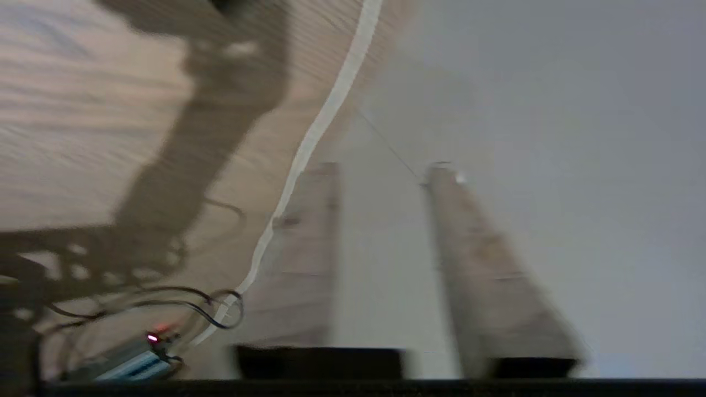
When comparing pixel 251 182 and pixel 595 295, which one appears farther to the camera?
pixel 251 182

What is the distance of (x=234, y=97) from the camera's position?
0.477 m

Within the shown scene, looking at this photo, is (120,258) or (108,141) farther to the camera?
(120,258)

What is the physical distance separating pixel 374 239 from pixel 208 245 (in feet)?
1.034

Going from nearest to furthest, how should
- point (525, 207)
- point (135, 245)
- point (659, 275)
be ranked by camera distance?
point (659, 275)
point (525, 207)
point (135, 245)

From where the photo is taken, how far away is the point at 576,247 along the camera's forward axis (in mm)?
379

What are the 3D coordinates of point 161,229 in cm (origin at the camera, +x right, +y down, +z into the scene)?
(-31.0, 4.4, 56.7)

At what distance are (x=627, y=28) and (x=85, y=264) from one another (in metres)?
0.749

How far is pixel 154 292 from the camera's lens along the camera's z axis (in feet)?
2.185

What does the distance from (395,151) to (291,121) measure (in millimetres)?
171

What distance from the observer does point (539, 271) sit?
1.325ft

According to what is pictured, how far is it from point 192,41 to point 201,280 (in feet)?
1.607

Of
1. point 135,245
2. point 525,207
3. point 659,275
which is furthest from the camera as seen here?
point 135,245

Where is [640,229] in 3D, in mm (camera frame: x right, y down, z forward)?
(277, 27, 342)

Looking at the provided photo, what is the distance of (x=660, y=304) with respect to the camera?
0.328 m

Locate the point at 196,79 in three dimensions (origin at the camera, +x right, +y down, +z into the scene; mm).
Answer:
(-193, -149, 431)

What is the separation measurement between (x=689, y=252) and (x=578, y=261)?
8.9cm

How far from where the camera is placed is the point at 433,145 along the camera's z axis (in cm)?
50.0

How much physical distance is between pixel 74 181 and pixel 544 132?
1.850 feet

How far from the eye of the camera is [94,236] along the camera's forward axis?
0.505m

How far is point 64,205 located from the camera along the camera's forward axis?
1.472 feet

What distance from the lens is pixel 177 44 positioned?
0.391 meters
